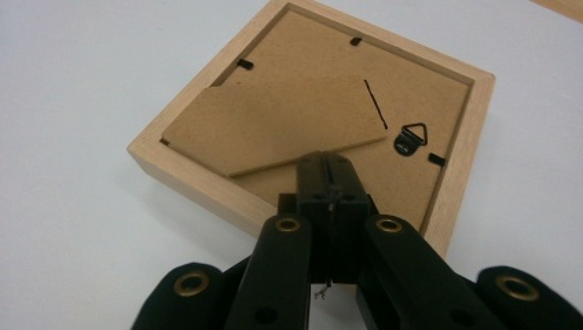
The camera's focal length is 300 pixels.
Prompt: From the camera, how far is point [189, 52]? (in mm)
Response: 177 mm

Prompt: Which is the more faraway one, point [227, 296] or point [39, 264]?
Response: point [39, 264]

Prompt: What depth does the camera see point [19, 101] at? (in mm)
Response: 154 mm

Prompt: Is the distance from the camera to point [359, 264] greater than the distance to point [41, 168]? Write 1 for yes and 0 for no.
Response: 0

